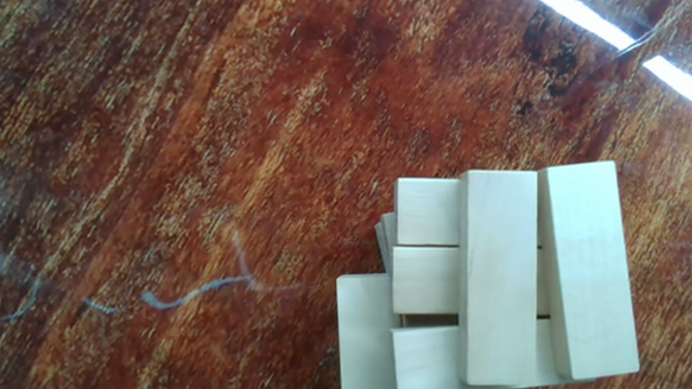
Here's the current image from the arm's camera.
Question: The matching pale wooden block at pixel 581,219: how wide? Report lengths in m.
Answer: 0.028 m

Question: The matching pale wooden block at pixel 581,219 — real length? Report lengths in m.
Answer: 0.075 m

